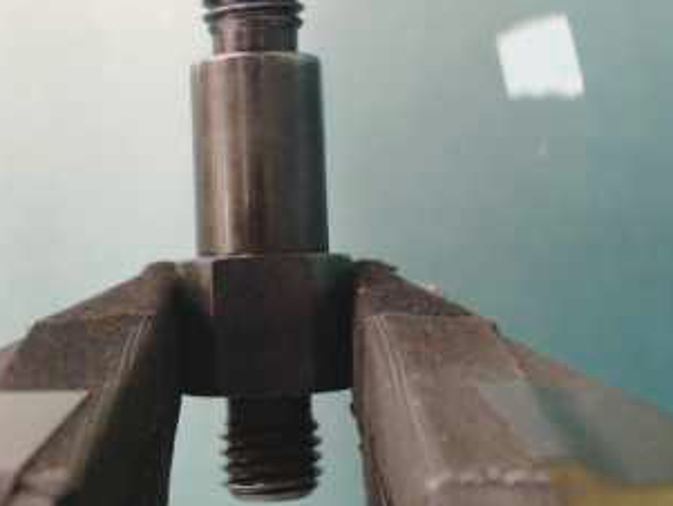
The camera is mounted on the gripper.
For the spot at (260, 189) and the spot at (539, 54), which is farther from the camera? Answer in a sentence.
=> My answer is the spot at (539, 54).
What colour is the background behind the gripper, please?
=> Pale blue-green, or teal.
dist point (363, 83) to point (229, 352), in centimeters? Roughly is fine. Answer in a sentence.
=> My estimate is 9 cm.
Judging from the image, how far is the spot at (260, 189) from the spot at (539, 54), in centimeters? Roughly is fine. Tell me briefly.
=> About 9 cm apart.
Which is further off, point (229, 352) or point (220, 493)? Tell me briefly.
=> point (220, 493)
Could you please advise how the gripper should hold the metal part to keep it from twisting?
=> Keep the jaws pressed firmly against opposite flat faces of its wider, angular section.
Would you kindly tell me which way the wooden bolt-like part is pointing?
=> It points up and down in the view, but it looks like metal rather than wood.
